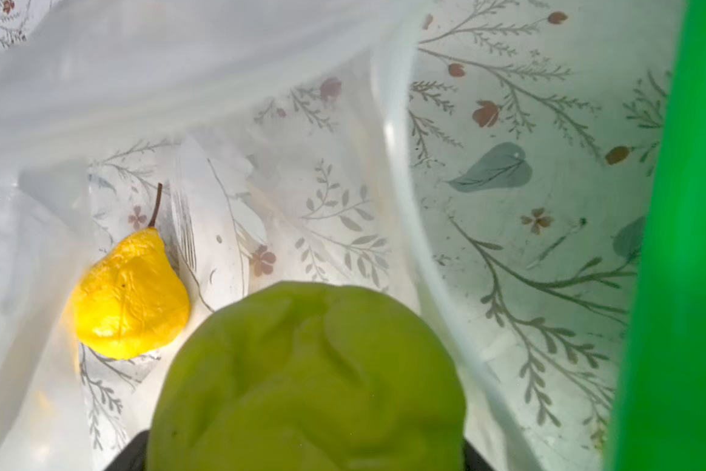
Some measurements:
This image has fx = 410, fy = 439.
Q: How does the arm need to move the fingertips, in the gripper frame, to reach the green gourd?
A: right: 0.2 cm, up: 2.6 cm and back: 1.5 cm
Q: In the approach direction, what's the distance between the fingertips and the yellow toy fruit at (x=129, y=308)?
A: 10.1 cm
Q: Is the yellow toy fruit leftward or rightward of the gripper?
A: left
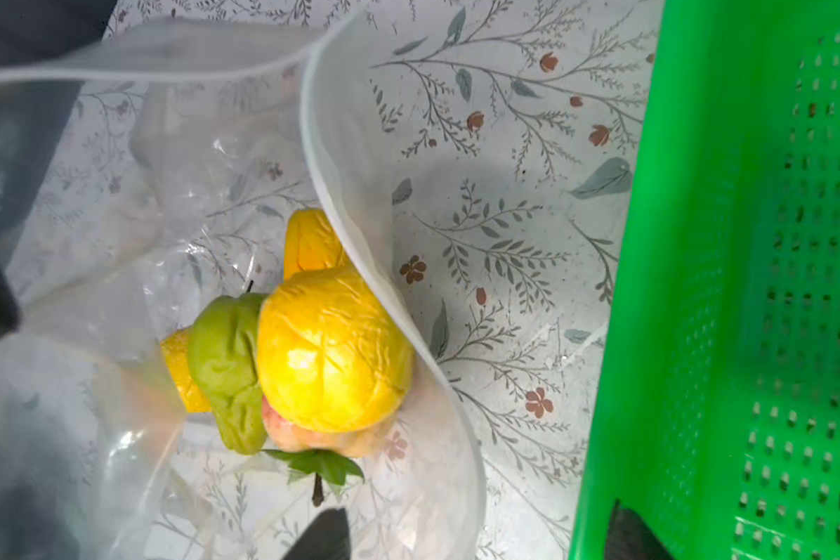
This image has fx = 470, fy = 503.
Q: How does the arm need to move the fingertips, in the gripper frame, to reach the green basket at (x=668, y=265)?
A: right: 5.9 cm, up: 2.3 cm and forward: 6.5 cm
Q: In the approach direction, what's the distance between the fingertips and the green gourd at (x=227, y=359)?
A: 13.0 cm
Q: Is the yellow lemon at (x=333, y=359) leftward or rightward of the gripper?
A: left
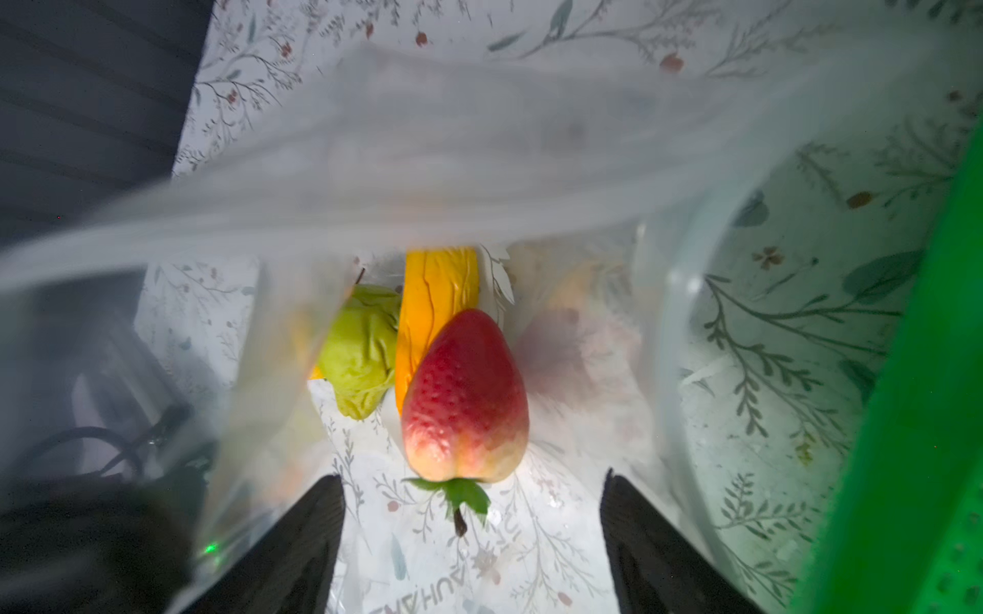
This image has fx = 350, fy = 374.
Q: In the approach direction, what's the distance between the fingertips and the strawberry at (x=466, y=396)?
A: 4.7 cm
